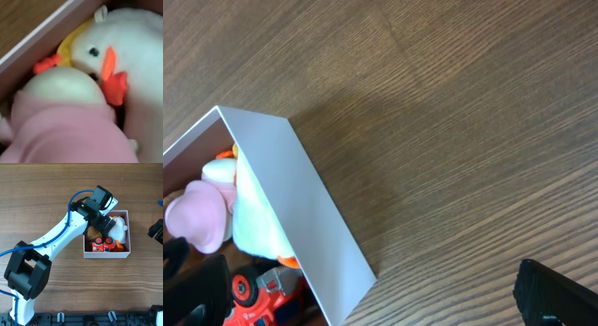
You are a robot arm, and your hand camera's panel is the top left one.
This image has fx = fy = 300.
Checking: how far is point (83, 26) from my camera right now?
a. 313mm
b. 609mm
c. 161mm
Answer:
c. 161mm
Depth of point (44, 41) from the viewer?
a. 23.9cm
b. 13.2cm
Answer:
b. 13.2cm
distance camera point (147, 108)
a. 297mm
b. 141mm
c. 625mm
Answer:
b. 141mm
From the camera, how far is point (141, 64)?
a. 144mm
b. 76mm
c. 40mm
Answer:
a. 144mm
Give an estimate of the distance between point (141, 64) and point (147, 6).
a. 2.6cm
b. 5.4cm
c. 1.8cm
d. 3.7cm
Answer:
d. 3.7cm
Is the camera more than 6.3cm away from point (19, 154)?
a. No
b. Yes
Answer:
b. Yes
